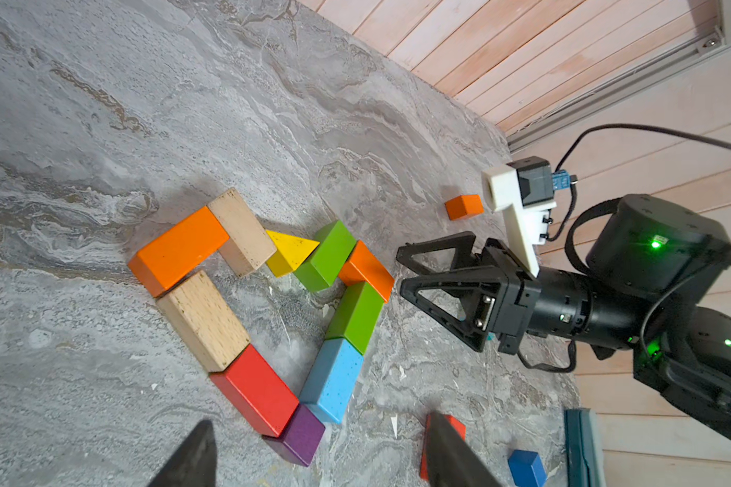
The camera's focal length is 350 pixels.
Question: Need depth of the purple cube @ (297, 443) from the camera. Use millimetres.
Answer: 250 millimetres

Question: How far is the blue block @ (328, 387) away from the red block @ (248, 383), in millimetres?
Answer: 69 millimetres

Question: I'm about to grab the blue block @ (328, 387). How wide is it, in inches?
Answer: 1.5 inches

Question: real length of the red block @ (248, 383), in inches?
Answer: 2.2 inches

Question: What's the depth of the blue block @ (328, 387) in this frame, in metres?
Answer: 0.278 metres

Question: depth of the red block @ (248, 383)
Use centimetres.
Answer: 24.1 centimetres

